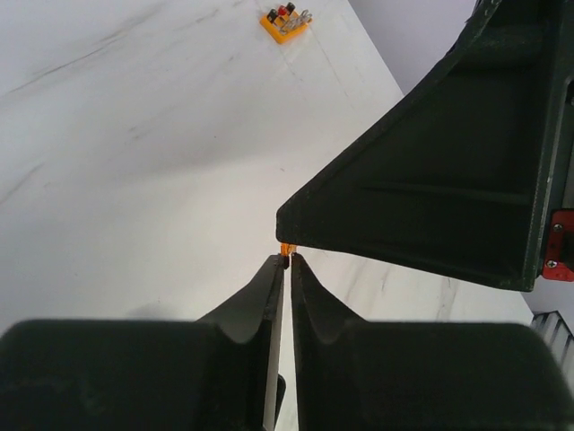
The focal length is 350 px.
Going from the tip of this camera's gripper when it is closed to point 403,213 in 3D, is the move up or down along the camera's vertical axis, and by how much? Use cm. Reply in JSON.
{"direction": "up", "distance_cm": 1.9}

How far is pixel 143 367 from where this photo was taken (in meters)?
0.032

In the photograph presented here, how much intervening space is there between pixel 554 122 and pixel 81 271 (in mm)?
241

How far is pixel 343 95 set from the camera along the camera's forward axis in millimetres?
487

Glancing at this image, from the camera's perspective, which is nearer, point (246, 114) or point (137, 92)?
point (137, 92)

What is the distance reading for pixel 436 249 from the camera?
0.102 m

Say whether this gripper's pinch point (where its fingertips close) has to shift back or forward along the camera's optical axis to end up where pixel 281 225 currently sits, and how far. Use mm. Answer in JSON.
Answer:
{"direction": "back", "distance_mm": 18}

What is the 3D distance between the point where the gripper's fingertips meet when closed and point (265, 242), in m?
0.158

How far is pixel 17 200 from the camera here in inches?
8.40

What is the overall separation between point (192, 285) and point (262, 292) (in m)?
0.167

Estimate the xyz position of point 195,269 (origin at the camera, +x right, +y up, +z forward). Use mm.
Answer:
(-68, -39, 260)

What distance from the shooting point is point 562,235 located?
0.297 ft

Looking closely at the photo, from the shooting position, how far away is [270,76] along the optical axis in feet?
1.342

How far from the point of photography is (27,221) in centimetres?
21.2

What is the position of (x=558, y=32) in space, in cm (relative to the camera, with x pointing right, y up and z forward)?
(6.5, 4.4, 8.3)

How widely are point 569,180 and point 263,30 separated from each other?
1.411ft

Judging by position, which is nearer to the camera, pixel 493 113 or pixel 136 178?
pixel 493 113

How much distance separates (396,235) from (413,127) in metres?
0.033

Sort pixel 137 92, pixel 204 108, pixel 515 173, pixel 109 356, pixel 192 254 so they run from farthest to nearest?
pixel 204 108
pixel 137 92
pixel 192 254
pixel 515 173
pixel 109 356

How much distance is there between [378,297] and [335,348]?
0.334m

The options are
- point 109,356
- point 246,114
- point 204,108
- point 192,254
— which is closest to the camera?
point 109,356

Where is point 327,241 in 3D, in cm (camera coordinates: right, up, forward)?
(1.4, -0.8, 12.0)

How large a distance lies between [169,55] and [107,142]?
12.4cm

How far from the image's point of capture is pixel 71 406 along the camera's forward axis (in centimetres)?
3.0

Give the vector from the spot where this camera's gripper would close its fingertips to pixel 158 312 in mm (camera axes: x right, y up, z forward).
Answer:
(-80, -46, 83)

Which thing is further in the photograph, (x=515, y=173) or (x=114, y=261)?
(x=114, y=261)

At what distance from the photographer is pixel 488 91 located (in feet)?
0.308
